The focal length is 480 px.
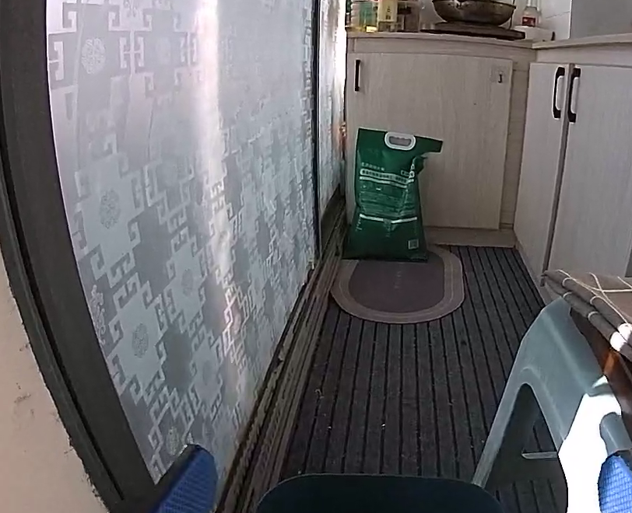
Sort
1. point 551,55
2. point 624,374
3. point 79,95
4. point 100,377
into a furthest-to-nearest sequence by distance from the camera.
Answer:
point 551,55, point 100,377, point 79,95, point 624,374

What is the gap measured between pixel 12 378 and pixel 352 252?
1.38 metres

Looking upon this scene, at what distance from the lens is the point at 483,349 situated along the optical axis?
3.427ft

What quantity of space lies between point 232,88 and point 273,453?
554mm

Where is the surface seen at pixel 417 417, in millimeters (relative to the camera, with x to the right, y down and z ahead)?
(189, 306, 857)

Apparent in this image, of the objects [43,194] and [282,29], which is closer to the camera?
[43,194]

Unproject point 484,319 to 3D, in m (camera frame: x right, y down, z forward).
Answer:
(0.431, 0.160, 1.166)

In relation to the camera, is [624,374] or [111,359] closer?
[624,374]

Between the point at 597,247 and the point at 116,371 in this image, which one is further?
the point at 597,247

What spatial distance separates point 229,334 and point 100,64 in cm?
39.5

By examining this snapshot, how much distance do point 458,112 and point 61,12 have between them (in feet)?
4.52

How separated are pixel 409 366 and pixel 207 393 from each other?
58.4cm

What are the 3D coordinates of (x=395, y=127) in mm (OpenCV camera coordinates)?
(247, -426, 1506)

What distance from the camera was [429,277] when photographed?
55.45 inches

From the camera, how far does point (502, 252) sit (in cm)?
156.4

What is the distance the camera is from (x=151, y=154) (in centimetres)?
40.4

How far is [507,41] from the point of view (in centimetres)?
132.3

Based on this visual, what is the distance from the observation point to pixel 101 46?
1.008ft

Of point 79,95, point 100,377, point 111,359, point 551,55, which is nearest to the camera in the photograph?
point 79,95

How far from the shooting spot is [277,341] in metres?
0.88

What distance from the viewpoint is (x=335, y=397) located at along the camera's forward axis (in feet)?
3.06

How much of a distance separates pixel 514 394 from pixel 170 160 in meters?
0.40

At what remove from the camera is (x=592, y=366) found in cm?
29.7
